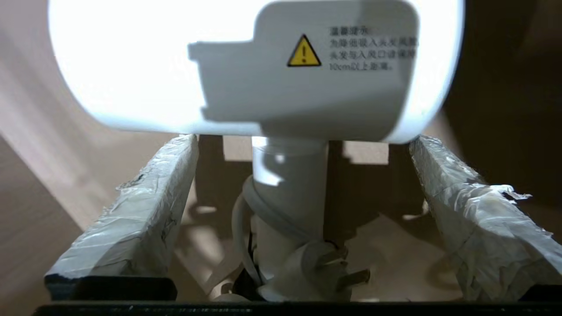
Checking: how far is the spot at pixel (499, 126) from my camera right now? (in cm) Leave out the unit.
13.7
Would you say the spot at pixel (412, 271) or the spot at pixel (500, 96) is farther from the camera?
spot at pixel (412, 271)
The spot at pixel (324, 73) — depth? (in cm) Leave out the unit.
7.4
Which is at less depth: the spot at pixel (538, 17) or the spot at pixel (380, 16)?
spot at pixel (380, 16)
